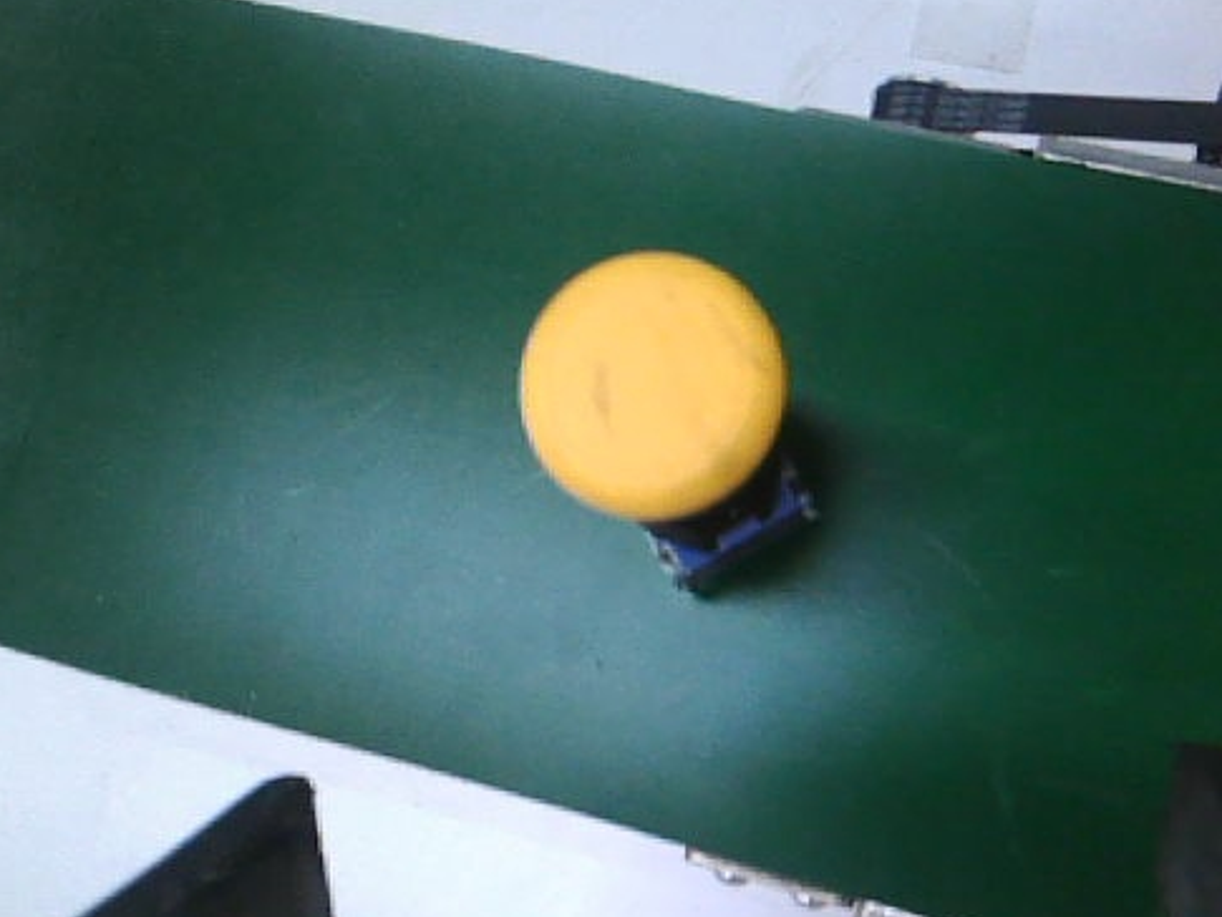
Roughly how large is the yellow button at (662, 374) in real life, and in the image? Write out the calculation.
Physical span ≈ 3.7 cm
Edges: (558, 479), (746, 291)
Span in pixels = √((746 - 558)² + (479 - 291)²) = 266 px
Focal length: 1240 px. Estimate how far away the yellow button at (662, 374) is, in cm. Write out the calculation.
Distance from the camera = focal length · physical span / span in pixels = 1240 · 3.7 / 266 = 17.2 cm
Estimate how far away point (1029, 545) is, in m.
0.237
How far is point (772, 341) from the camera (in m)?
0.171
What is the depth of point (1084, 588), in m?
0.235
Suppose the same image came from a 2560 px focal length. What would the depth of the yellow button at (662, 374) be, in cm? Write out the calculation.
Distance from the camera = focal length · physical span / span in pixels = 2560 · 3.7 / 266 = 35.6 cm
